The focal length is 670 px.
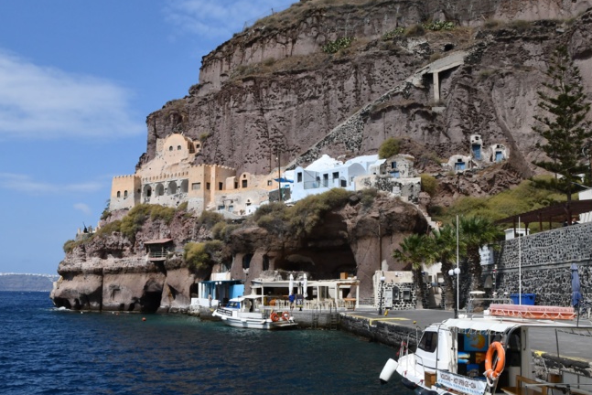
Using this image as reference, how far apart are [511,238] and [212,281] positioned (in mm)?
31693

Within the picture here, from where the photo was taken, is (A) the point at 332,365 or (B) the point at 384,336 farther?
(B) the point at 384,336

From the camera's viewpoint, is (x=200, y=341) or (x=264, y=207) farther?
(x=264, y=207)

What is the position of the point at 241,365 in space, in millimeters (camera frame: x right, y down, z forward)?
(-2379, 7255, 28559)

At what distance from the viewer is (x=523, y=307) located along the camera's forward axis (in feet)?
57.5

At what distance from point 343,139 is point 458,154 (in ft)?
44.0

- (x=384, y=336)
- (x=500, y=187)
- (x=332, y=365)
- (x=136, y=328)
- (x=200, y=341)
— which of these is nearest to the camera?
(x=332, y=365)

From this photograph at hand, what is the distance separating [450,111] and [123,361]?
4810 cm

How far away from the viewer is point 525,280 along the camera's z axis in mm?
36277

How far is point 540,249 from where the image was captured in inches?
1383

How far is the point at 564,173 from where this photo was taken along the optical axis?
4931cm

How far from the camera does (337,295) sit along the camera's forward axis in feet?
187

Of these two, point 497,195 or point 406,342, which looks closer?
point 406,342

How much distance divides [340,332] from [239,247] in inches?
825

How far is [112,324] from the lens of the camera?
5422cm

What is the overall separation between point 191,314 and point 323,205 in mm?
18133

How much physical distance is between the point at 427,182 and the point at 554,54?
21239 millimetres

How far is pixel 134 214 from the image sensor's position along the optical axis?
78465 millimetres

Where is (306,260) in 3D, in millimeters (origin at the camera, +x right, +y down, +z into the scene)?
(962, 6234, 66194)

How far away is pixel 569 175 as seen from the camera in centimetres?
4859

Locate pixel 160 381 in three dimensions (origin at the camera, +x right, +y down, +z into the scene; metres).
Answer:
(-5.06, 6.89, 24.52)

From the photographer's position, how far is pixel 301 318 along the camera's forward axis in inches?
1876

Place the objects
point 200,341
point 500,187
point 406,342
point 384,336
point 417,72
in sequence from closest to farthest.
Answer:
point 406,342, point 384,336, point 200,341, point 500,187, point 417,72
